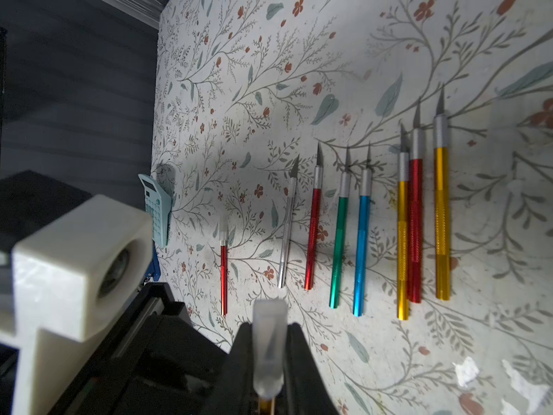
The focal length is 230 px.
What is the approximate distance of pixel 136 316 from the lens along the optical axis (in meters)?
0.13

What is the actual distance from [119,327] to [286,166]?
0.20 metres

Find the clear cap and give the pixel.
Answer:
(268, 323)

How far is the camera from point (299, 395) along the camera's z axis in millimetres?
61

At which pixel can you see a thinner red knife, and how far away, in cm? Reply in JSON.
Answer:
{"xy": [223, 273], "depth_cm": 33.4}

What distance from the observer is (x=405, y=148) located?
0.17m

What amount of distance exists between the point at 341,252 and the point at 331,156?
84 mm

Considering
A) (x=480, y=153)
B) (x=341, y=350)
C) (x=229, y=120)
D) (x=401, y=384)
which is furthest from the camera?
(x=229, y=120)

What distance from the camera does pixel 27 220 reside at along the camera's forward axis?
0.06 m

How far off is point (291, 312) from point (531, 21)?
0.27 m

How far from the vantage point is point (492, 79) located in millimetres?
143

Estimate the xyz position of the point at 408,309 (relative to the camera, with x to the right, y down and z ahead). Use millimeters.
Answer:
(96, 69, 172)

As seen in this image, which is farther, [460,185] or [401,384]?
[401,384]

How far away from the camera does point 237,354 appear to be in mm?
76

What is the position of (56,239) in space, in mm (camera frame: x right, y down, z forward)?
(-58, 8, 61)

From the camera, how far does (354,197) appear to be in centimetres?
20.4

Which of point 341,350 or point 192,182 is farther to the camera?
point 192,182

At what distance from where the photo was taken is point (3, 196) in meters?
0.06

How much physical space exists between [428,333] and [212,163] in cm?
33.7
